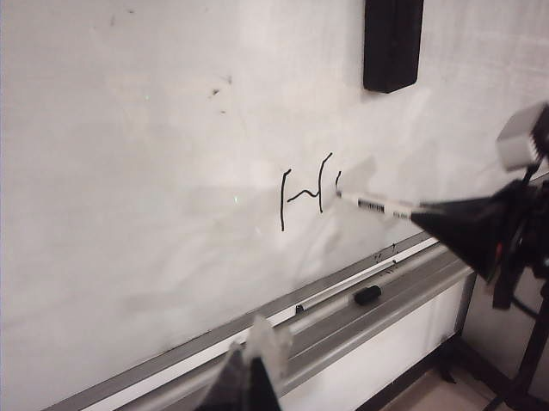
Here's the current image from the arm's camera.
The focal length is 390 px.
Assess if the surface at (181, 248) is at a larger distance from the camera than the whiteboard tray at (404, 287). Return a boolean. false
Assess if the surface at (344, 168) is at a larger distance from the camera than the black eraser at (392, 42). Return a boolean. true
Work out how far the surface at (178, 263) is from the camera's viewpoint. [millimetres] 328
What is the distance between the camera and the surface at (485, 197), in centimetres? 32.7
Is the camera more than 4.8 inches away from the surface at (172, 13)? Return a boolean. true
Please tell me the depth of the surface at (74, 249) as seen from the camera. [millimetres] 272
